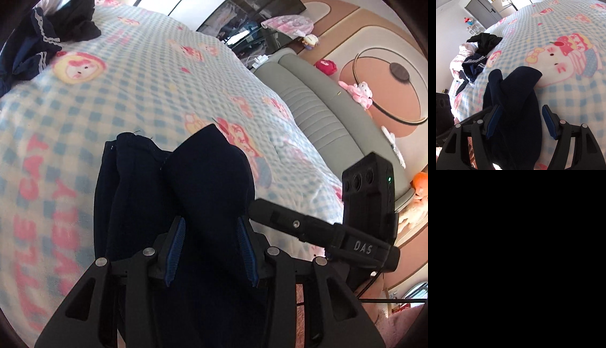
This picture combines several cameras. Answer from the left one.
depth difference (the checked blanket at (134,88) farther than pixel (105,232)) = 0.121 m
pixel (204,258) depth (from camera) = 0.132 m
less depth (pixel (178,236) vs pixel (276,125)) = pixel (178,236)
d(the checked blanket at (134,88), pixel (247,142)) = 0.279 m
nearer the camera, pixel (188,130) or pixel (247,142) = pixel (188,130)
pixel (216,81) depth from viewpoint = 0.564 m
